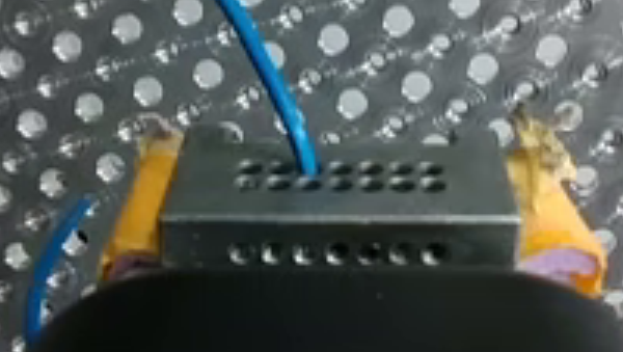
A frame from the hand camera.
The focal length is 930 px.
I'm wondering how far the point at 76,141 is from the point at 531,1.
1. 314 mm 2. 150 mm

2

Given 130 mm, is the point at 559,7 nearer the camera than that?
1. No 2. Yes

1

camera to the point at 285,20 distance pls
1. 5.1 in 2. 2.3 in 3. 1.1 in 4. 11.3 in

4

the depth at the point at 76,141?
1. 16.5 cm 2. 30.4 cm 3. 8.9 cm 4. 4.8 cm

2

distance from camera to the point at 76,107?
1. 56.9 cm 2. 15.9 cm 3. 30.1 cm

3

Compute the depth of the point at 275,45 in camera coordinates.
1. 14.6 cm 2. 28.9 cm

2

